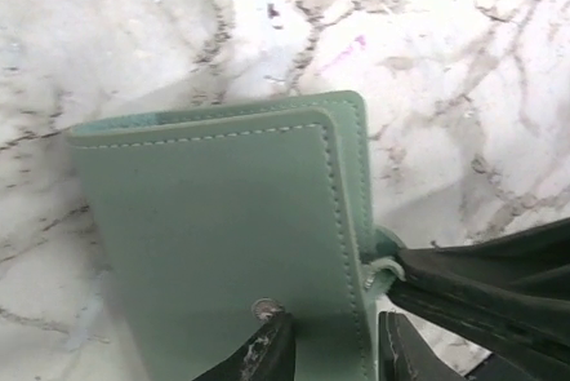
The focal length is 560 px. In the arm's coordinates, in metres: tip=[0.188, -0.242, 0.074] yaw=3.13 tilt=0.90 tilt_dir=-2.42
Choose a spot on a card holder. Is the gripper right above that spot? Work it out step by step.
Card holder: at (226, 187)
Where the gripper would land: (339, 323)
Error right in the picture ≈ -0.020 m
Error up in the picture ≈ 0.037 m
Picture right, in the arm's axes = (cos(yaw), sin(yaw)) = (cos(3.13), sin(3.13)) = (-1.000, 0.012)
Picture up, in the arm's axes = (-sin(yaw), cos(yaw)) = (-0.012, -1.000)
Move = error right × picture right + error up × picture up = -0.020 × (-1.000, 0.012) + 0.037 × (-0.012, -1.000) = (0.020, -0.037) m
Target = tip + move = (0.188, -0.242) + (0.020, -0.037) = (0.208, -0.279) m
Length of the move = √(0.020² + (-0.037)²) = 0.042 m
Lined up (within 0.02 m)? 0.042 ≥ 0.02, so no
